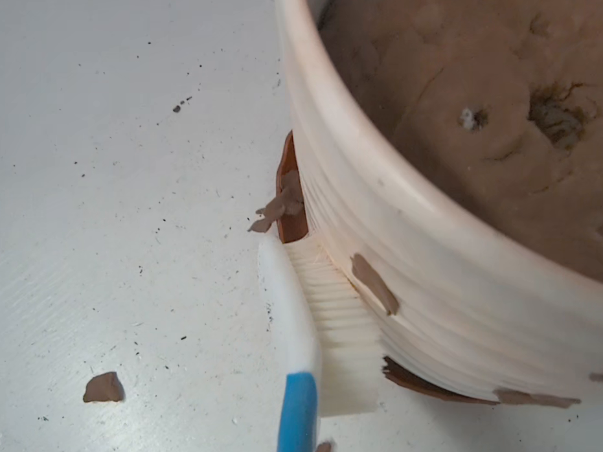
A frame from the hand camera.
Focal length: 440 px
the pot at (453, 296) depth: 9.2 cm
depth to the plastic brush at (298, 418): 9.1 cm
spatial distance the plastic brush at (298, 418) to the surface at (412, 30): 11.7 cm
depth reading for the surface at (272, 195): 27.5 cm
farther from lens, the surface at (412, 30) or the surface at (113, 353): The surface at (113, 353)
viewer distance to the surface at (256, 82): 30.7 cm
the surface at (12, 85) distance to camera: 30.8 cm
